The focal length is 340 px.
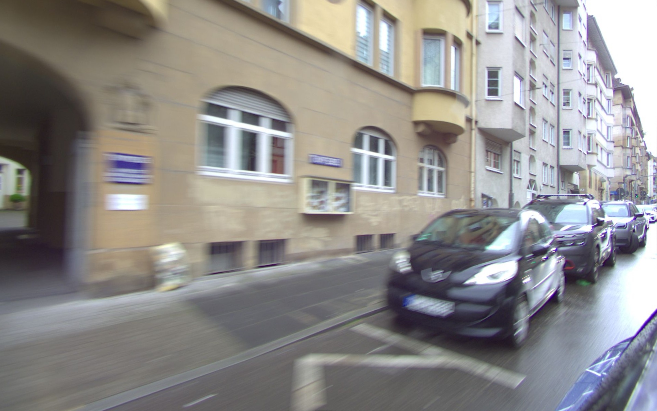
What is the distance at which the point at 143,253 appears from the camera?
16.5 ft

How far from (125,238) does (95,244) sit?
0.36 meters

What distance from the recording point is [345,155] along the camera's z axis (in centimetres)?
841

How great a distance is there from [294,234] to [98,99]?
4.10 meters

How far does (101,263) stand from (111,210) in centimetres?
70

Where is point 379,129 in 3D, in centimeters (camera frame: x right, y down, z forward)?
(155, -195, 953)

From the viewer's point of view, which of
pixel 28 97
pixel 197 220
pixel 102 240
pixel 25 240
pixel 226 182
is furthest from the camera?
pixel 25 240

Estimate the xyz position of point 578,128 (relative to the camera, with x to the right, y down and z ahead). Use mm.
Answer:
(17709, -4858, 23653)

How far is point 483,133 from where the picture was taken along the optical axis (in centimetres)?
1431

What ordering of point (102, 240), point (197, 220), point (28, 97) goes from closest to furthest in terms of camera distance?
point (102, 240) → point (197, 220) → point (28, 97)

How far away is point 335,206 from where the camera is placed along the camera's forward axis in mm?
8103

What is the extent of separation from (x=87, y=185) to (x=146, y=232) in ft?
3.43

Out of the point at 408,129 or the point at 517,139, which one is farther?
the point at 517,139

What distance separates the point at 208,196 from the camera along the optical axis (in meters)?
5.95

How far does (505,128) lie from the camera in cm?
1438

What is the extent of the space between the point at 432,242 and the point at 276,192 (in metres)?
3.52

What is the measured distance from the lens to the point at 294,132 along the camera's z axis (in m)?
7.38

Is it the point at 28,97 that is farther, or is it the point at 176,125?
the point at 28,97

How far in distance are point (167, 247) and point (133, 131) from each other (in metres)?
1.72

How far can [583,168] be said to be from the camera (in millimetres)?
26339

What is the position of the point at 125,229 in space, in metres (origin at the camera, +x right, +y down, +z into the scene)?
(-2.84, 0.38, 4.86)

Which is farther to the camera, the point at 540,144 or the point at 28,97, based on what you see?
the point at 540,144

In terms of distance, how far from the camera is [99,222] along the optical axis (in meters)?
4.70
